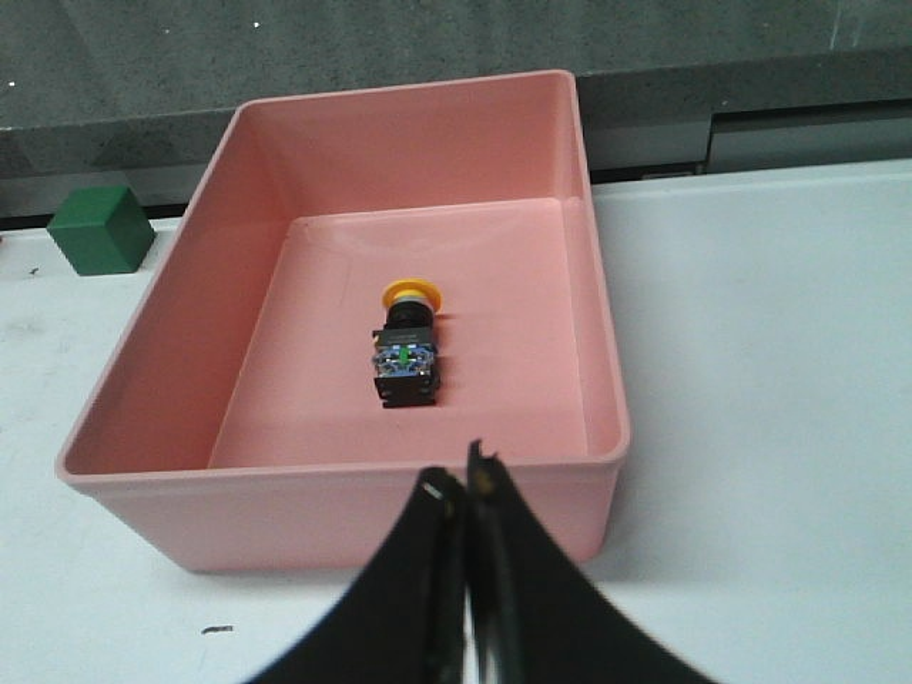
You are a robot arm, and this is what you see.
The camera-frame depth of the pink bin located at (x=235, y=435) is 16.6 inches.
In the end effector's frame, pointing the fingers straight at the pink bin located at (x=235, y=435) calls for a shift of 5.3 inches to the left and 5.5 inches down.
